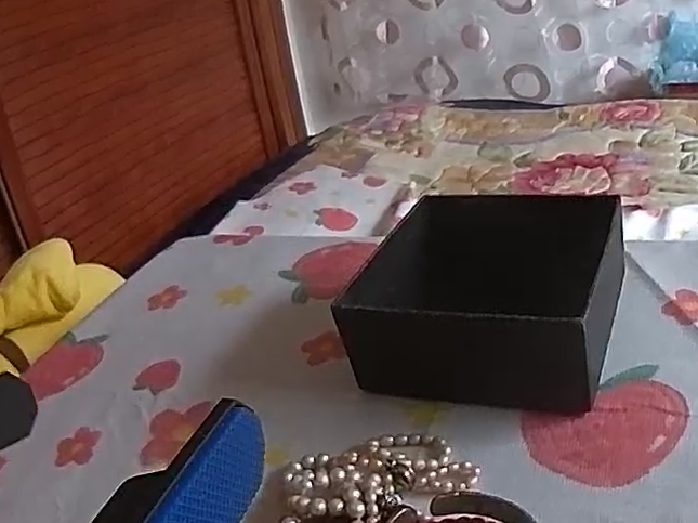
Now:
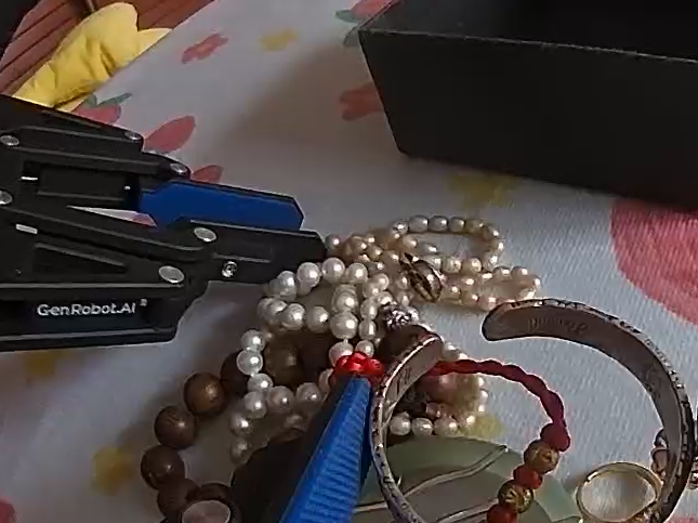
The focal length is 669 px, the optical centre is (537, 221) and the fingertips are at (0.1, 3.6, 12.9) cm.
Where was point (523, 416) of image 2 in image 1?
out of view
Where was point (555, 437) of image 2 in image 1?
out of view
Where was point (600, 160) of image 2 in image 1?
[506, 388]
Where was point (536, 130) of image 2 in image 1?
[462, 372]
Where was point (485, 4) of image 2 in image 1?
[410, 276]
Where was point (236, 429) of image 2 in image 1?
out of view
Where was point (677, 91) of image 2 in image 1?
[555, 340]
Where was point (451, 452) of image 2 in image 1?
out of view
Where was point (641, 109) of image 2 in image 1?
[531, 355]
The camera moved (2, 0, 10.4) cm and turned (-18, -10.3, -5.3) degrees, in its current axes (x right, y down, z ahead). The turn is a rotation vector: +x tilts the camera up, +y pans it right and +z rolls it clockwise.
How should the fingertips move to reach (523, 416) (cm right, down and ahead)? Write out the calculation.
Same point in image 1: out of view, so can't triangulate
Depth ≈ 16.9 cm
Right of the camera ≈ -0.4 cm
Down from the camera ≈ 5.1 cm
From the fingertips = (right, down, depth) - fingertips = (-0.4, 5.1, 16.9) - (0.1, 3.6, 12.9) = (-0.5, 1.5, 4.0) cm
Is that point where the fingertips would close? no
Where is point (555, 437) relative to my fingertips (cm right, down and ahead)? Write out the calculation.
Same point in image 1: out of view, so can't triangulate
Depth ≈ 13.8 cm
Right of the camera = (x - centre x) · depth / focal length = (555 - 537) · 13.8 / 669 = 0.4 cm
Down from the camera = (y - centre y) · depth / focal length = (437 - 221) · 13.8 / 669 = 4.5 cm
From the fingertips = (right, down, depth) - fingertips = (0.4, 4.5, 13.8) - (0.1, 3.6, 12.9) = (0.3, 0.9, 0.9) cm
Is that point where the fingertips would close? maybe
